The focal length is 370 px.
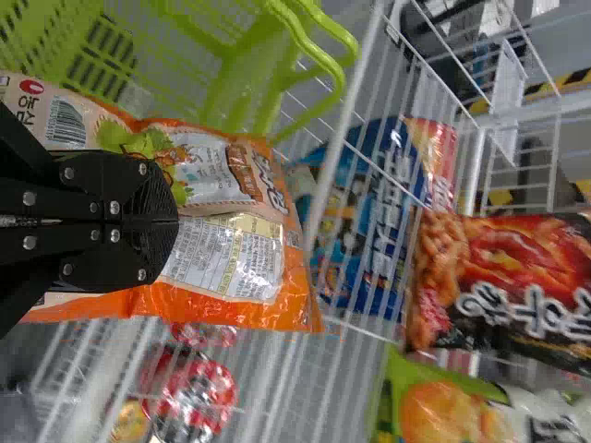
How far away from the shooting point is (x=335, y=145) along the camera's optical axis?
33.4 centimetres

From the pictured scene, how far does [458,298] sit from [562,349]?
0.09 meters

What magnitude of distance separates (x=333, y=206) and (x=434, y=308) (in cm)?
18.9

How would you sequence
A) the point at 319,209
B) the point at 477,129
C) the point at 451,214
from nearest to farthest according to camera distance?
the point at 319,209, the point at 451,214, the point at 477,129

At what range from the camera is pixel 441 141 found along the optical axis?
491mm

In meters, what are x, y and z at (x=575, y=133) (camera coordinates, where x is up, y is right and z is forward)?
(0.368, 1.175, 1.534)

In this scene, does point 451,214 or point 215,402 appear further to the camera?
point 215,402

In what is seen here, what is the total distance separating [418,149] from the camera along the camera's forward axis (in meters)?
0.48

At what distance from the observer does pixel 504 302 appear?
34.4cm

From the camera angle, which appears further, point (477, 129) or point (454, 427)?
point (477, 129)

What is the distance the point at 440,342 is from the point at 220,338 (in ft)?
1.29

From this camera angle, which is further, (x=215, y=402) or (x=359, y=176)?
(x=215, y=402)

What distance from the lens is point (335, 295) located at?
1.530 feet

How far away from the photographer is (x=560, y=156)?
153.2 centimetres

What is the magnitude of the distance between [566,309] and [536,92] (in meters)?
1.95

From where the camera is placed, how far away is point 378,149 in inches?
18.86

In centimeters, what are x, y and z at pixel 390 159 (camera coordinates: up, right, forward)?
(7.8, 11.7, 47.2)

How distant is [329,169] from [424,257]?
151 mm

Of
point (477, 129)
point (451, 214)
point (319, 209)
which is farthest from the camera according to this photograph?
point (477, 129)

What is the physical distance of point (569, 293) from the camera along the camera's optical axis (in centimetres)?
32.5

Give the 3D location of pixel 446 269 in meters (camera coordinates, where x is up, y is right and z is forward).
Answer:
(-0.052, 0.152, 0.375)

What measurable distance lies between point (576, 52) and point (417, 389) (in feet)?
7.25

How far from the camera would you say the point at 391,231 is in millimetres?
460
